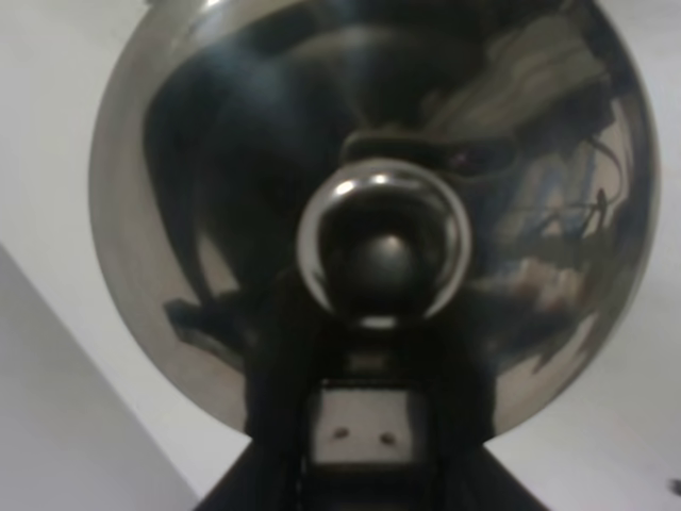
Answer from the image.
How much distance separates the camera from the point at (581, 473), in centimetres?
24.0
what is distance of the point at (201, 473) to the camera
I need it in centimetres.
39.0
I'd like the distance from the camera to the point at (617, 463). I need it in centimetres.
23.0
